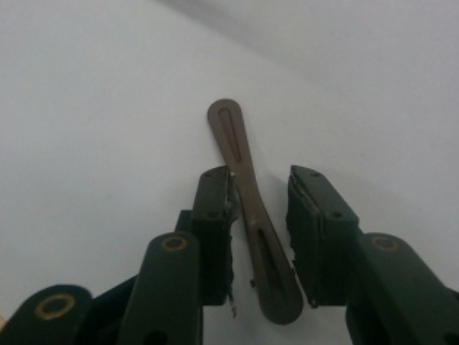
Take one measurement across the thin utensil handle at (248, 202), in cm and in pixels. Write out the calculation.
Real size ≈ 8.4 cm
Opposite edges: (216, 103), (288, 322)
Apparent size = sqrt((288 - 216)^2 + (322 - 103)^2) = 231 px
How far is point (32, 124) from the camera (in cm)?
13.3
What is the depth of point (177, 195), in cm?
12.1
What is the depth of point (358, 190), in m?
0.115
